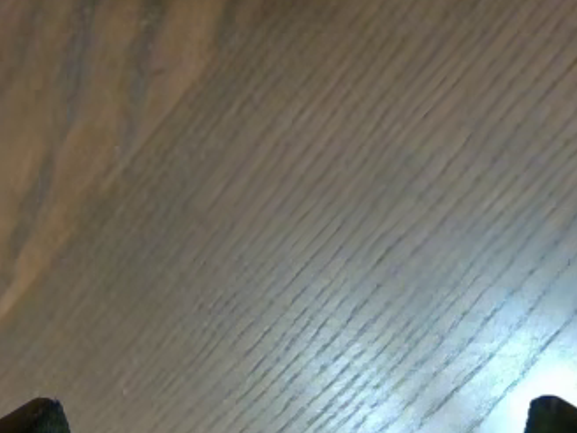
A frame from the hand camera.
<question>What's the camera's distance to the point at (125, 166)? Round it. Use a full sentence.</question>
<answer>The point at (125, 166) lies at roughly 20 cm from the camera.</answer>
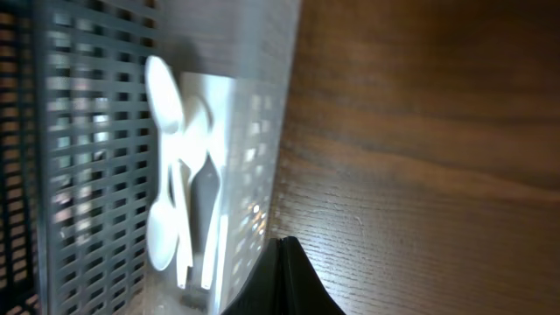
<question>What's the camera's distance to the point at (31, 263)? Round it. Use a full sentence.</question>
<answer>The point at (31, 263) lies at roughly 27 cm from the camera.</answer>
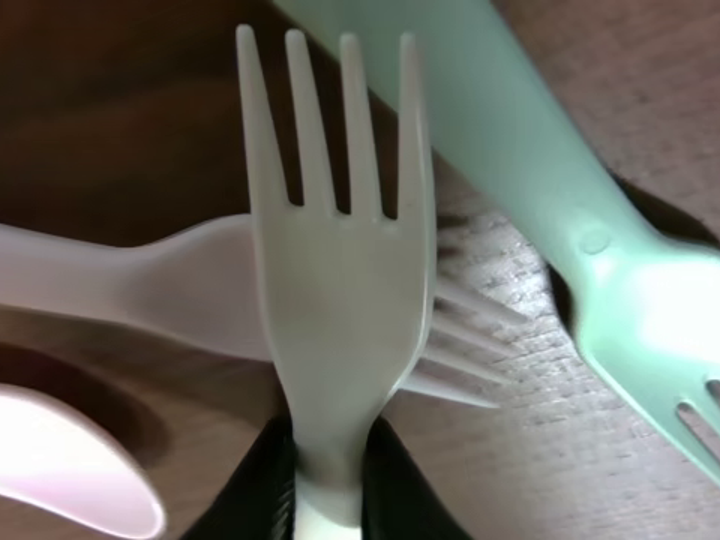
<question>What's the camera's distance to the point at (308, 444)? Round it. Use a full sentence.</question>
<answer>The point at (308, 444) lies at roughly 9 cm from the camera.</answer>
